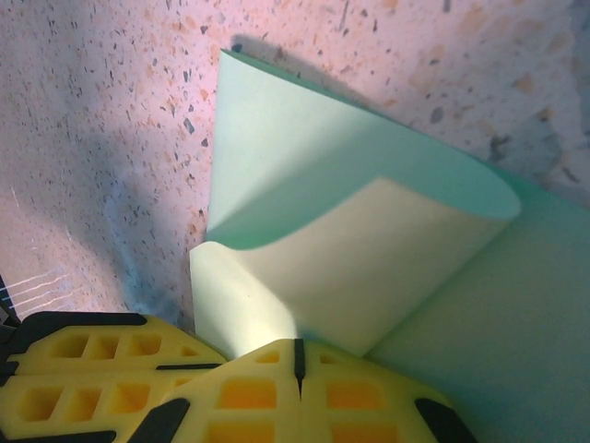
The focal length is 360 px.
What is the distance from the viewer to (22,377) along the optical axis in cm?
10.3

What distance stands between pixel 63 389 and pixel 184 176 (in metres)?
0.070

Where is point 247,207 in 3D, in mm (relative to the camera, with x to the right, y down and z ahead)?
(-12, -4, 88)

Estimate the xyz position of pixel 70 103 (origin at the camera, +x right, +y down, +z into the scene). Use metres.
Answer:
(-0.096, -0.051, 0.151)

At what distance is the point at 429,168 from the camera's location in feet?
0.184

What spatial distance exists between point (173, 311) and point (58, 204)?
0.123 m

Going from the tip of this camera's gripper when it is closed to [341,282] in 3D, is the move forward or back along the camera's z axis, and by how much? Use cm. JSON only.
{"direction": "back", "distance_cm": 1.9}

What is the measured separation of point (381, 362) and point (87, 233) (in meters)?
0.176

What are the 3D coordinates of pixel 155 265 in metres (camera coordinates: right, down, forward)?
(-0.056, 0.016, 0.144)

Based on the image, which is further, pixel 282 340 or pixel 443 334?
pixel 282 340

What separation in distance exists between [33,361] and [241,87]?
0.104 m

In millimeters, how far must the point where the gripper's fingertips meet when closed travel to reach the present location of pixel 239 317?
24

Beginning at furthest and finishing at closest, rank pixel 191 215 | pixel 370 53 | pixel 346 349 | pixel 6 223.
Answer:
1. pixel 6 223
2. pixel 191 215
3. pixel 346 349
4. pixel 370 53

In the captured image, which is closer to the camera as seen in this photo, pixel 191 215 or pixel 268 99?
pixel 268 99

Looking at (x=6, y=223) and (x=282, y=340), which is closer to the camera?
(x=282, y=340)

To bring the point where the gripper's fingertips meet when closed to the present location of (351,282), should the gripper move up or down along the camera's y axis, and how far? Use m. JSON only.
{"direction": "up", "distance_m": 0.023}

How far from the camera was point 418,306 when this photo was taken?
67mm

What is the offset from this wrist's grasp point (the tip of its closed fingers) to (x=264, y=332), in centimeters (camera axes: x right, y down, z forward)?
(-1.0, -0.5, 0.7)

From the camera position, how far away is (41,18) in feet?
0.473

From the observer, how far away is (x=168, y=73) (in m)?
0.097

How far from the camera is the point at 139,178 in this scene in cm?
12.9

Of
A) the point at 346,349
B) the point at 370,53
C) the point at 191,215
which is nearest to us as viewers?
the point at 370,53

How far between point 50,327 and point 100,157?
68 millimetres

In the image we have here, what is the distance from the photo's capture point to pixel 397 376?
7.0 cm

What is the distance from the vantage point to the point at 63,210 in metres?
0.211

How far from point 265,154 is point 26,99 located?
185 mm

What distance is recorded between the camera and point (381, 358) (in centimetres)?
7.7
